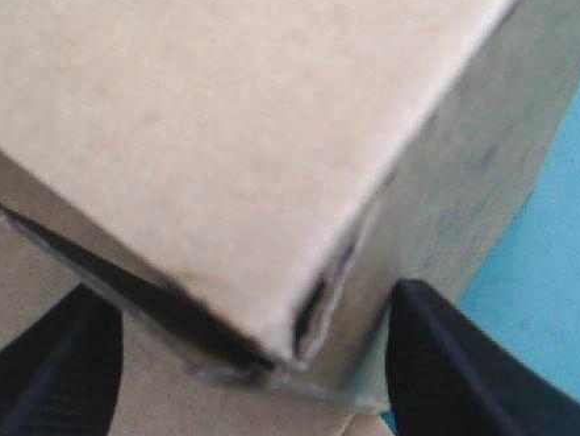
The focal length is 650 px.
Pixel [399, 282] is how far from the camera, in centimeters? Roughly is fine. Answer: 12
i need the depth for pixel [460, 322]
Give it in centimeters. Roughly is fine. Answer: 11
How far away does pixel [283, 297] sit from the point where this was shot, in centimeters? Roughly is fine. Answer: 7
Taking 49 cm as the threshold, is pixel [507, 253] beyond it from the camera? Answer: No.
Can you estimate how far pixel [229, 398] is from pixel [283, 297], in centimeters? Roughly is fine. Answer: 19
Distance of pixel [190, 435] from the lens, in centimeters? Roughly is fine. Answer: 25
